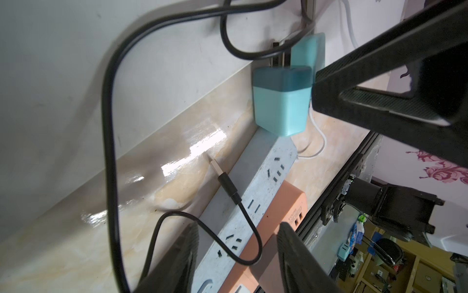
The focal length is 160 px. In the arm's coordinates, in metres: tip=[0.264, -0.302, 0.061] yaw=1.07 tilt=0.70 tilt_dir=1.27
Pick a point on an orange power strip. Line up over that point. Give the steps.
Orange power strip: at (286, 200)
Where the gripper would land: (197, 192)
Error right in the image: about 0.098 m
Error up in the image: about -0.044 m
Image right, in the arm's axes = (cos(yaw), sin(yaw)) = (cos(1.07), sin(1.07)) = (0.480, 0.877)
Image up, in the arm's axes = (-sin(yaw), cos(yaw)) = (-0.877, 0.480)
Move = error right * image right + error up * image up = 0.098 * (0.480, 0.877) + (-0.044) * (-0.877, 0.480) = (0.086, 0.065) m
New position = tip + move = (0.264, -0.302) + (0.086, 0.065) = (0.350, -0.237) m
Length of the move = sqrt(0.086^2 + 0.065^2) = 0.108 m
Already lined up (within 0.02 m)? 0.108 >= 0.02, so no
